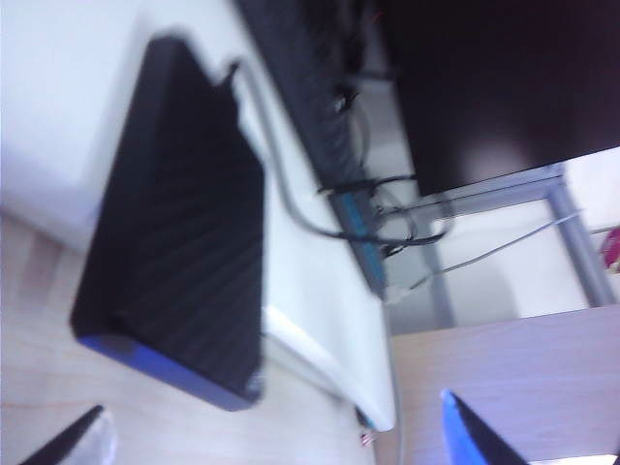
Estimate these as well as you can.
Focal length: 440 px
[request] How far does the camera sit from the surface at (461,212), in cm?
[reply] 94.1 cm from the camera.
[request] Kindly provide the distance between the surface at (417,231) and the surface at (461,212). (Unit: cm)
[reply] 10.4 cm
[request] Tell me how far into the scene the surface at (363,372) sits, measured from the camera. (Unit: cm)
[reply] I'd say 40.7 cm.
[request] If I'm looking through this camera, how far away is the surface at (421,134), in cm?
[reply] Around 61.6 cm.
